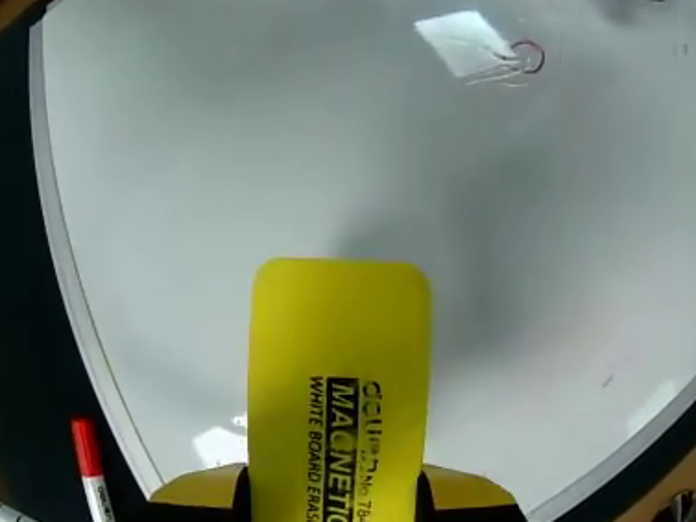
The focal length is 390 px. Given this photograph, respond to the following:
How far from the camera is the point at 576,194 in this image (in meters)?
0.21

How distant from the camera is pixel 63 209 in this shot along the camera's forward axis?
20.8 cm

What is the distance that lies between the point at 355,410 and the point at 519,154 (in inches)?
7.56

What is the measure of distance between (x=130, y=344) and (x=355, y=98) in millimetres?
194

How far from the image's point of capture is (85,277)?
20.0cm

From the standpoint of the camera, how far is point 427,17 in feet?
0.77

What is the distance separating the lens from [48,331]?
7.79 inches

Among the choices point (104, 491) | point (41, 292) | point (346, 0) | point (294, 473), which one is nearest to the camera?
point (294, 473)

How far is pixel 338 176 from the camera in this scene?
0.689 feet

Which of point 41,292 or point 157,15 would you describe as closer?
point 41,292

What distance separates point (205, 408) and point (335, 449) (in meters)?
0.13

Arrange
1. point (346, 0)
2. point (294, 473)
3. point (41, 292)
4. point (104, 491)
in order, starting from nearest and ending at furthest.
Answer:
point (294, 473) → point (104, 491) → point (41, 292) → point (346, 0)

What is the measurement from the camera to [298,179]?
21.0cm

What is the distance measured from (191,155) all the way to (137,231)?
5.5 centimetres

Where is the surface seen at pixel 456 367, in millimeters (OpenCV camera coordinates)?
(57, 55, 193)

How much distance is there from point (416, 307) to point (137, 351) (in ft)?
0.56

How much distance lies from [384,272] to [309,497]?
0.06 m

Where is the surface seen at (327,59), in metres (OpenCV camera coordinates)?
(-0.012, -0.129, 0.225)

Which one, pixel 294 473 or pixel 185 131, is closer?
pixel 294 473

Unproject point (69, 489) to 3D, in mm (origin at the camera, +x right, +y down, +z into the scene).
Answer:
(-192, 152, 181)

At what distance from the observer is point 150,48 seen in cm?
23.0

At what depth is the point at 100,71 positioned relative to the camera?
0.23 meters

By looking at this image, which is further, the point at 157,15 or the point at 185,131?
the point at 157,15
